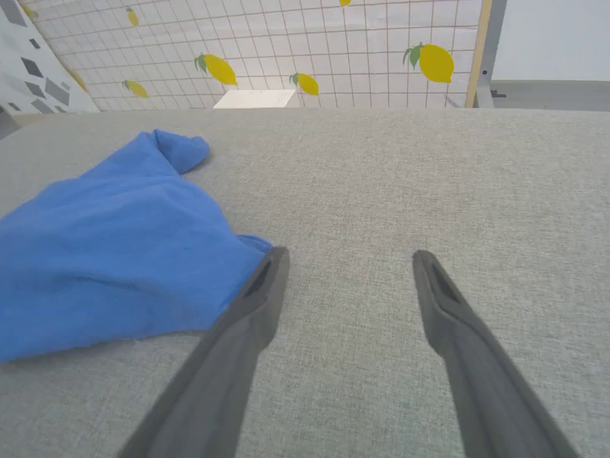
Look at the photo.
Operator: i need the depth for the garment at pixel <103, 254>
Robot: 0.18 meters
Operator: How far is point <189, 308> from where the picture was taken?
Robot: 0.17 meters
Operator: Which of the two, point <168, 346> or point <348, 192>, is further from the camera?
Robot: Point <348, 192>
Operator: Distance, point <168, 346> to the garment at pixel <103, 254>?
Robot: 0.06 meters
